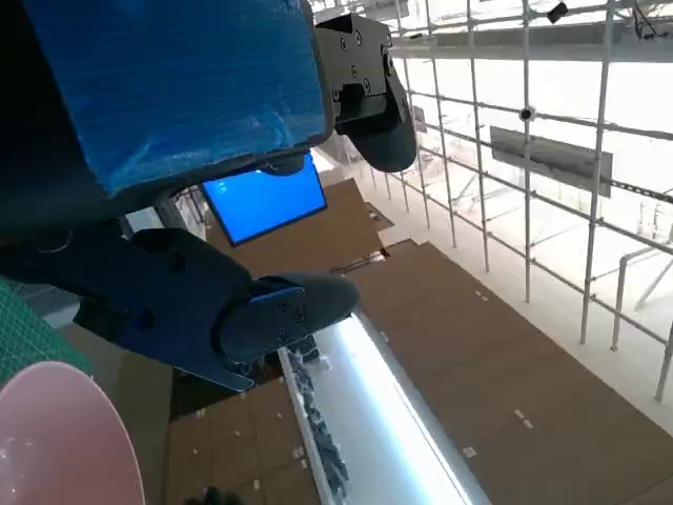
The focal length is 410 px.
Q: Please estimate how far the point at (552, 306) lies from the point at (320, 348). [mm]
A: 1916 millimetres
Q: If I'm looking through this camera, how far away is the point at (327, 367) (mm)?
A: 3177 millimetres
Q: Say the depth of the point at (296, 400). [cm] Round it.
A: 274 centimetres
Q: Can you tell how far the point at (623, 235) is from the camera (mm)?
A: 2859 millimetres
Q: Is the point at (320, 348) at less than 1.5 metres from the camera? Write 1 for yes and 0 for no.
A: 0
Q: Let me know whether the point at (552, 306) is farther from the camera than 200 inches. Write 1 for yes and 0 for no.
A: 0
